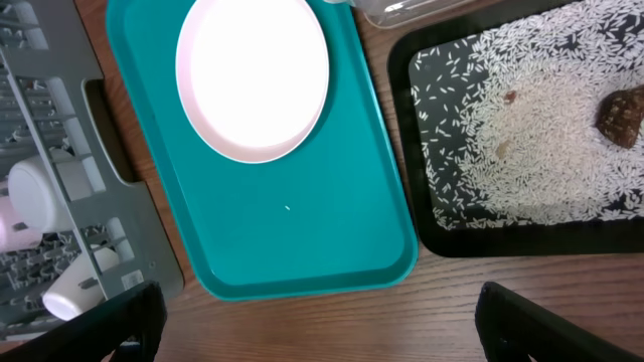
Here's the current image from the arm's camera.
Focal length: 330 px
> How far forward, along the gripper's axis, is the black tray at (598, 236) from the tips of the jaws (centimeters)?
14.3 cm
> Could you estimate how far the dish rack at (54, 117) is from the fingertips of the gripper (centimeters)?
43.4 cm
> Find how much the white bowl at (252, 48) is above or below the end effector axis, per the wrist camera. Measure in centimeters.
5.4 cm up
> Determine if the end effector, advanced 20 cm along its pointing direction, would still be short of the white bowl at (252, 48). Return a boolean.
True
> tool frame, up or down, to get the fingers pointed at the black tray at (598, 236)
Down
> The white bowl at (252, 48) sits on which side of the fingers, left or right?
Left
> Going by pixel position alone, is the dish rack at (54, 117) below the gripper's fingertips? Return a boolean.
False
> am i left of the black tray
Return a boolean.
True
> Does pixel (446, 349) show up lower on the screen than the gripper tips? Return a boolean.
True
